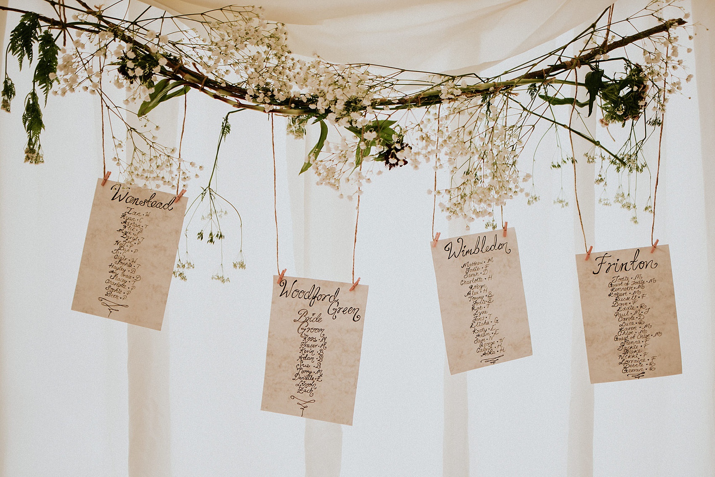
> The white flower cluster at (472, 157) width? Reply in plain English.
Close to 13.6 centimetres.
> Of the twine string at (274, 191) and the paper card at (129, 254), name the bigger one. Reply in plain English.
The twine string, by longest dimension.
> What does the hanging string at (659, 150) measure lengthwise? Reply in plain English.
About 31.4 centimetres, I think.
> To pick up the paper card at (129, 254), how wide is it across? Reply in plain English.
Just about 13.6 centimetres.
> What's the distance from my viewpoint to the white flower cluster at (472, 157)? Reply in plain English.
That's 87.7 centimetres.
